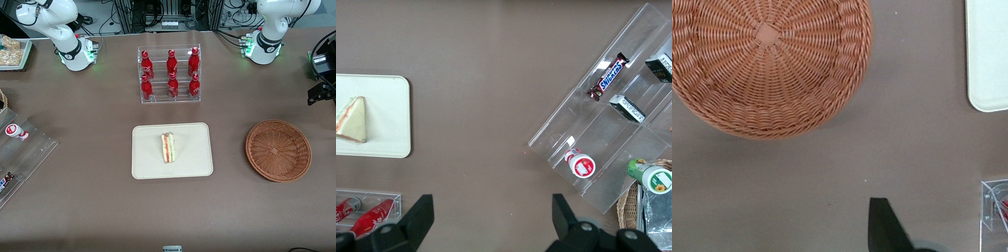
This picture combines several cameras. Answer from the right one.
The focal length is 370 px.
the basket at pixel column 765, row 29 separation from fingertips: 40.3 centimeters
